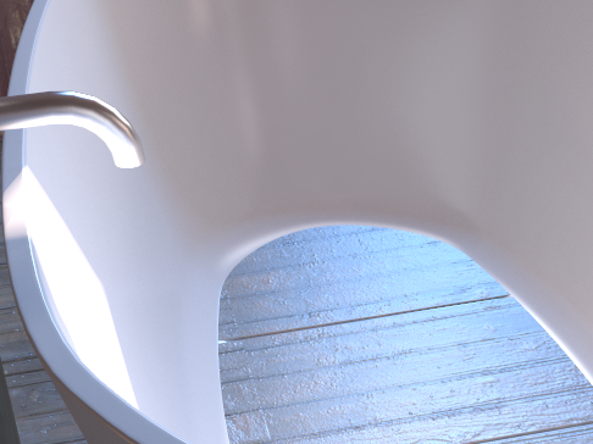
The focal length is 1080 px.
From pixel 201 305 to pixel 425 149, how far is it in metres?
0.65

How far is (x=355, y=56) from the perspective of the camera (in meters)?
2.49

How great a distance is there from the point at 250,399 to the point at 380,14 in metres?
0.99

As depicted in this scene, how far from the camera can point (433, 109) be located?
2439mm

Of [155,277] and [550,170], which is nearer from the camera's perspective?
[155,277]

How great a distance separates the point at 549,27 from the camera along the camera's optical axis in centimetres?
220

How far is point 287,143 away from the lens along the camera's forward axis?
8.19ft

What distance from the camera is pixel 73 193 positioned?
1611 millimetres

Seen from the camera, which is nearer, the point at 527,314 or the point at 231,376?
the point at 231,376

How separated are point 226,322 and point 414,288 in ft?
1.29

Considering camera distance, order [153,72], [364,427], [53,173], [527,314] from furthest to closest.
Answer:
[153,72], [527,314], [364,427], [53,173]

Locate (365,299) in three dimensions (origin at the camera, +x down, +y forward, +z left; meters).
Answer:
(0.16, 2.19, -0.14)

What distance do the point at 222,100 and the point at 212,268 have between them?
40 centimetres

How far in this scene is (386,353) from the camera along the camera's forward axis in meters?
2.03

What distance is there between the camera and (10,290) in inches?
89.1

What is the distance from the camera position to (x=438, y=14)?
2.41m

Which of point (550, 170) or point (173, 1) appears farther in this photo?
point (173, 1)

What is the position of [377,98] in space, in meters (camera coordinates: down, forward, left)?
(-0.28, 2.49, -0.18)

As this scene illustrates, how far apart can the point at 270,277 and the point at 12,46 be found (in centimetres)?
106

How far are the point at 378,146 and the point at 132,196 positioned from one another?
67cm

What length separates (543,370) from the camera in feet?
6.47

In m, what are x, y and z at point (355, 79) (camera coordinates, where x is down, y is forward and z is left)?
(-0.32, 2.50, -0.13)

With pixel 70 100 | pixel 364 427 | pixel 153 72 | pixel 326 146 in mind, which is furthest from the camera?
pixel 326 146
